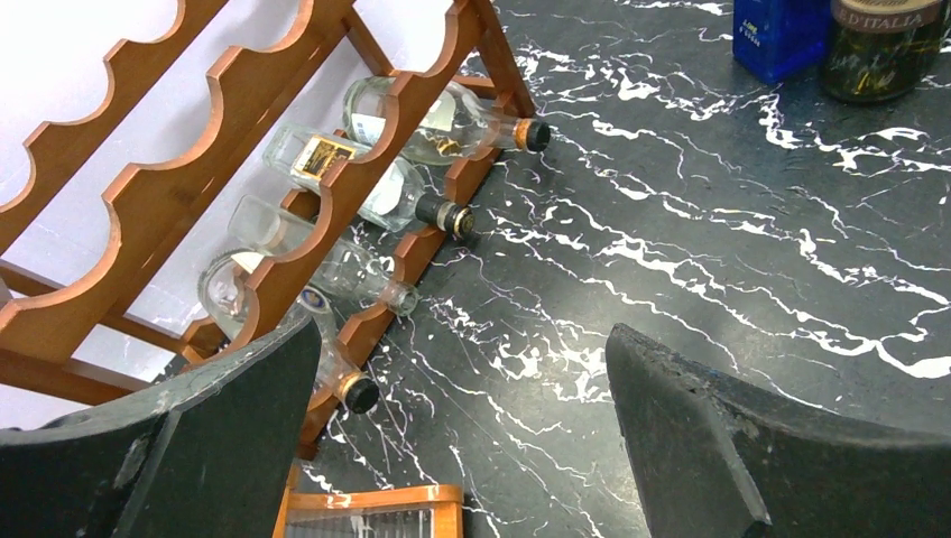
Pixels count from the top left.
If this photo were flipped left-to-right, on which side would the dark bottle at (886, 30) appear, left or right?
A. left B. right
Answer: A
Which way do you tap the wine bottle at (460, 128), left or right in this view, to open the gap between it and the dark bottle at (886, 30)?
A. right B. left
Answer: B
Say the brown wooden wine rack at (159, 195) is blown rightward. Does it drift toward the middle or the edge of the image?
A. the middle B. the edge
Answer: A
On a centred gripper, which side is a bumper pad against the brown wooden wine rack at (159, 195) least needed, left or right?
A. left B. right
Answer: B
